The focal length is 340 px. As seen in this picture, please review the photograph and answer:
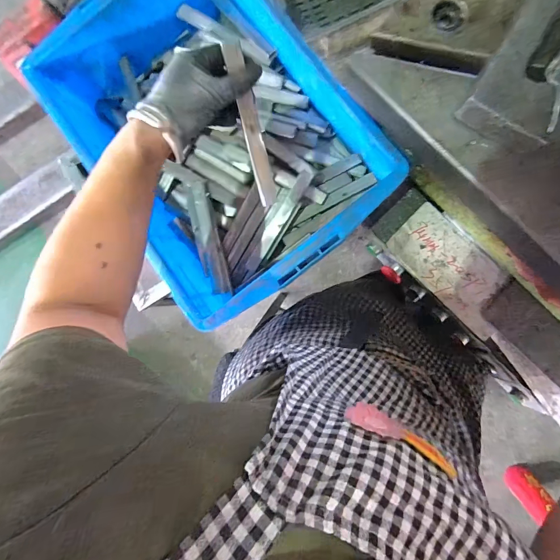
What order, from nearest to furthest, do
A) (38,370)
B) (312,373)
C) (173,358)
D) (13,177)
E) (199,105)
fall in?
(38,370), (312,373), (199,105), (173,358), (13,177)

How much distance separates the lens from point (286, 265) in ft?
1.46

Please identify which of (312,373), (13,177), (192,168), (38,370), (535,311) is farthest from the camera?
(13,177)

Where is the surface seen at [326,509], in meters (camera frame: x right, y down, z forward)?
(0.023, 0.105, 0.162)

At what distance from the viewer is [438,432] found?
32.3cm

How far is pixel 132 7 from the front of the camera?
542 millimetres

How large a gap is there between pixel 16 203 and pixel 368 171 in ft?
5.28

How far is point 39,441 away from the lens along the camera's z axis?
165mm

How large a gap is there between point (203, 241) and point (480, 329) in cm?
43.8

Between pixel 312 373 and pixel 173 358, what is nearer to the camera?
pixel 312 373

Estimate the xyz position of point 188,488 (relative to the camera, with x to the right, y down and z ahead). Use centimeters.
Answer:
(-3.8, 8.8, 15.4)

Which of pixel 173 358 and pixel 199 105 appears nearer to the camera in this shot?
pixel 199 105

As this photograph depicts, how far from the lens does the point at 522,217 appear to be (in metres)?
0.33

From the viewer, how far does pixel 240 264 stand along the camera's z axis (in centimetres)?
55.4

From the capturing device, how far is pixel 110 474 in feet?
0.49

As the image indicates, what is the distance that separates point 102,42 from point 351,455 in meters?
0.69

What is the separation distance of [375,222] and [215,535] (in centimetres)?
44.4

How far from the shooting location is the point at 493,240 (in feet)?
1.35

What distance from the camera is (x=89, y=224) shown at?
0.31m

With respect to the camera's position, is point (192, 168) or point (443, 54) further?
point (192, 168)

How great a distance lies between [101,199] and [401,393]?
13.08 inches

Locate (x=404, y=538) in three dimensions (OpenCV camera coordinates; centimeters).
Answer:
(6.1, 12.4, 16.6)

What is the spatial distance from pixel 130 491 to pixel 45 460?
0.04 meters
